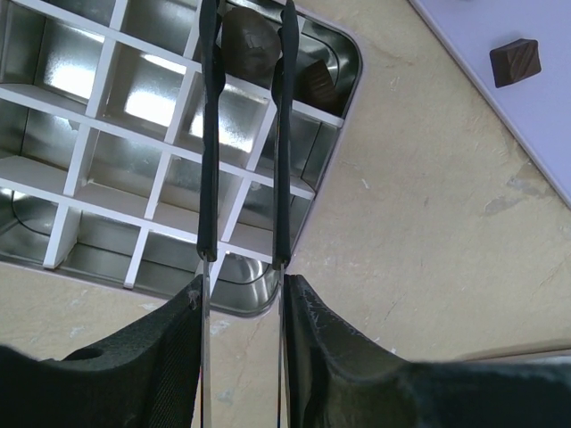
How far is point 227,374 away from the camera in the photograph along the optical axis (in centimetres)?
31.9

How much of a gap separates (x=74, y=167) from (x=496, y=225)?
1.027 feet

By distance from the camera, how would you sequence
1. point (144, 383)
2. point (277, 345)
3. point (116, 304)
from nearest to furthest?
point (144, 383)
point (116, 304)
point (277, 345)

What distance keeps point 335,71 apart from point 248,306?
159 mm

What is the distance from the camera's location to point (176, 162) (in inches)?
10.20

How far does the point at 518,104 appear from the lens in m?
0.290

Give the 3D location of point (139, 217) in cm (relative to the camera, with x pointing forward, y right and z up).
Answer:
(21.7, -8.4, -0.2)

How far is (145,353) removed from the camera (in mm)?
72

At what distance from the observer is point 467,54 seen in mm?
273

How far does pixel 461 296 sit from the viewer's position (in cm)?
33.5

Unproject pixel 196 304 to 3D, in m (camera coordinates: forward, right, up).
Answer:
(0.114, -0.027, -0.027)

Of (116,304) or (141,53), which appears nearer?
(141,53)

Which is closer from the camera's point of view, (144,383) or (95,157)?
(144,383)

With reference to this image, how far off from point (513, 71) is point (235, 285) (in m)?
0.246

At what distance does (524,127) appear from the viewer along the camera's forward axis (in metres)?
0.296

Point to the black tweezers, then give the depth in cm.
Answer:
(208,178), 14.2 cm

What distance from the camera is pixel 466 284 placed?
0.333 m

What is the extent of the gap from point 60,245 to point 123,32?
0.399 ft
